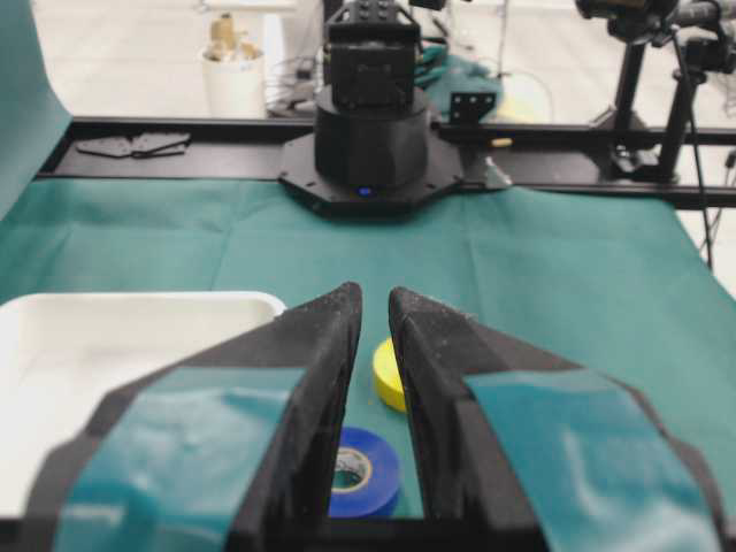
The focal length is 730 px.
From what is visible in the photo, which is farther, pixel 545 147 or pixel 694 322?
pixel 545 147

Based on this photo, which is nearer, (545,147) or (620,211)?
(620,211)

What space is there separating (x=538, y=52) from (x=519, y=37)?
0.953 ft

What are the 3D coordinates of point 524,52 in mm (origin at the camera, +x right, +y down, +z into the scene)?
(1028, -1341, 4476)

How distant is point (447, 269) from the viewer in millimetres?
730

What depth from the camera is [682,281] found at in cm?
71.9

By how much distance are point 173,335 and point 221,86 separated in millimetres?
3295

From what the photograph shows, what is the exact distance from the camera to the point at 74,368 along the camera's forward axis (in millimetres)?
563

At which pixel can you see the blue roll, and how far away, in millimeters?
(373, 459), 472 millimeters

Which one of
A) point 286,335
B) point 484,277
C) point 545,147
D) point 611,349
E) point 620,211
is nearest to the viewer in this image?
point 286,335

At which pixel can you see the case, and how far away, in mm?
(116, 344), 575 mm

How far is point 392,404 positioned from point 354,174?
1.229 feet

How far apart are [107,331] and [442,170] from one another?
476mm

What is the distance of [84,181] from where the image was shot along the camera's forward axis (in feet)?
2.98

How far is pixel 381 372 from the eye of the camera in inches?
21.49

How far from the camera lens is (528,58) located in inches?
172.97

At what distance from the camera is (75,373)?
0.56 m

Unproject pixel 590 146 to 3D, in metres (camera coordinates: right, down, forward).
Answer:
(0.332, -0.177, 1.041)

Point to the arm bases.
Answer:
(370,150)

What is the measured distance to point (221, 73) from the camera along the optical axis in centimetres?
364.1

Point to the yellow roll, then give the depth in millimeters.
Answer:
[388, 373], 545 millimeters
